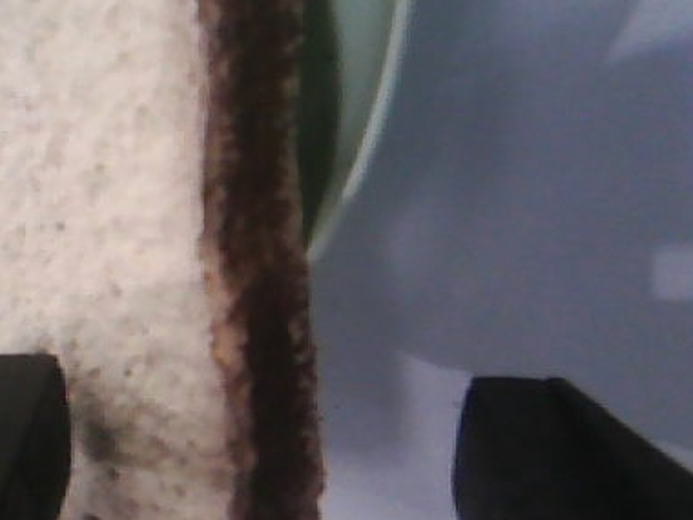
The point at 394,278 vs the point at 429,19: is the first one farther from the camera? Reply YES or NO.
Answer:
YES
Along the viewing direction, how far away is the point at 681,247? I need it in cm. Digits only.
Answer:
11.3
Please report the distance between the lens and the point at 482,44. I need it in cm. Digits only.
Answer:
11.1
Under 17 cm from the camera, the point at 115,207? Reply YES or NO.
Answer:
YES
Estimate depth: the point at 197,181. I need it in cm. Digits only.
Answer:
9.7
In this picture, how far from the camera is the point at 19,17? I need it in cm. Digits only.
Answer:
10.8
